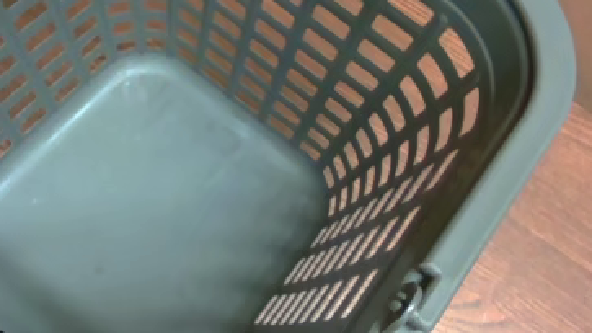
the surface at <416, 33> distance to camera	27 centimeters
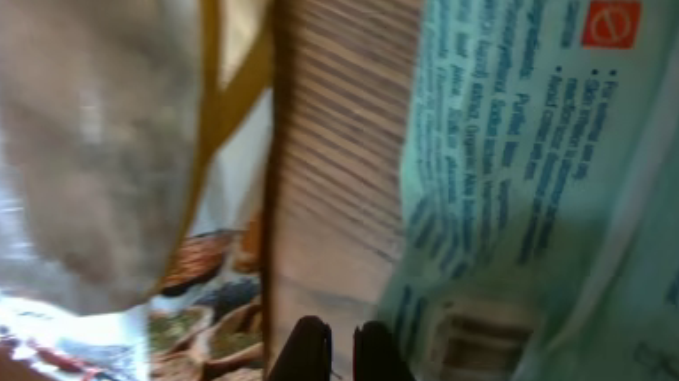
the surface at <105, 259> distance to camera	10 centimeters
